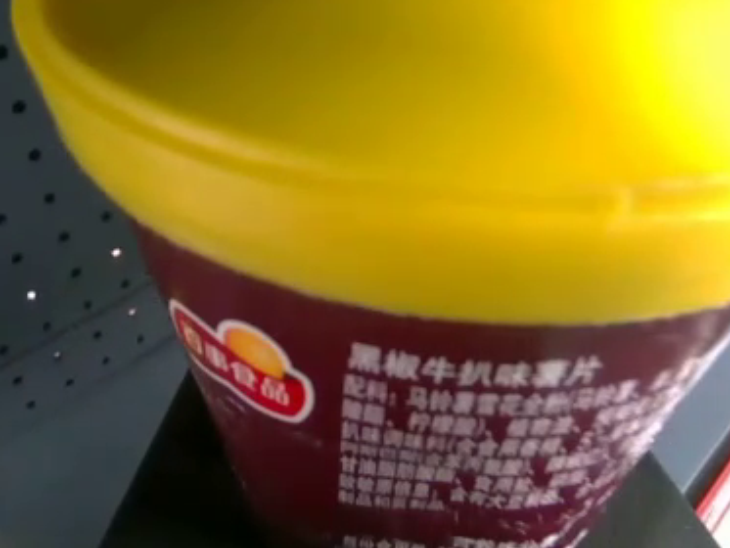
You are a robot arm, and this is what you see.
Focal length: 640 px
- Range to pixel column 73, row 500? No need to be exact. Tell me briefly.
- Maybe 13 inches.
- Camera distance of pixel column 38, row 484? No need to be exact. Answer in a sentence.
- The camera is 14 inches from pixel column 38, row 484.
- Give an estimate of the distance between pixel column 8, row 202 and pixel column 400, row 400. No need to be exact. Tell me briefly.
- Straight line: 12 inches.
